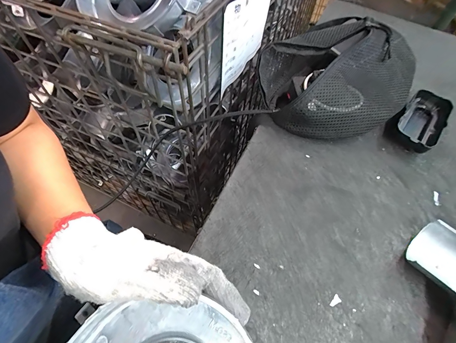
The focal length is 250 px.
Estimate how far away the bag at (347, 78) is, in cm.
37.4
